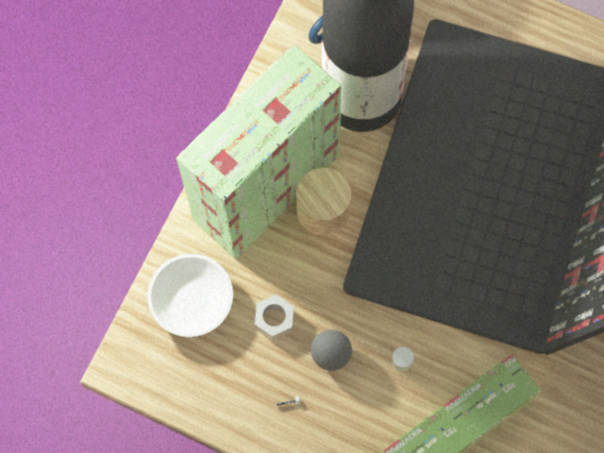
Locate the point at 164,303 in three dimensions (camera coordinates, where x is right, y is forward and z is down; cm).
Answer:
(-14.5, 162.5, 8.1)

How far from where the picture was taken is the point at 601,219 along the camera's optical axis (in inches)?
61.57

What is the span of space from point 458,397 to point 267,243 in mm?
265

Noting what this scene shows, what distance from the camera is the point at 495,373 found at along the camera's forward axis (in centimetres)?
156.8

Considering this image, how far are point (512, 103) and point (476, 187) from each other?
106 mm

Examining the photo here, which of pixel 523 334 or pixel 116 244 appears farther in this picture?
pixel 116 244

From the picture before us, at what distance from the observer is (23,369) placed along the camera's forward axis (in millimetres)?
2237

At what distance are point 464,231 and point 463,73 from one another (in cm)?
18.2

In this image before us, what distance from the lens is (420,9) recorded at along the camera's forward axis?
1.73 m

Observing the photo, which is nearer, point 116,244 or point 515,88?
point 515,88

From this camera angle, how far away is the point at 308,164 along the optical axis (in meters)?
1.60

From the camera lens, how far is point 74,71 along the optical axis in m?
2.37

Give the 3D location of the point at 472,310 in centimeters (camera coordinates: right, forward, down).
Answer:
(17.8, 161.4, 8.8)

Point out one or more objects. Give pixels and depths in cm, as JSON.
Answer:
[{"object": "cylinder", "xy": [402, 359], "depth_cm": 158.8}, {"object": "bowl", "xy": [190, 294], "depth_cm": 163.1}]

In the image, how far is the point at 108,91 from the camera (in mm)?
2363

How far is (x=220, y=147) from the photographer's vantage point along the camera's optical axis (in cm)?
146.7

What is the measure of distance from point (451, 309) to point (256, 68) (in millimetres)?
347

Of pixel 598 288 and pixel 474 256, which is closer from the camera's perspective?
pixel 598 288
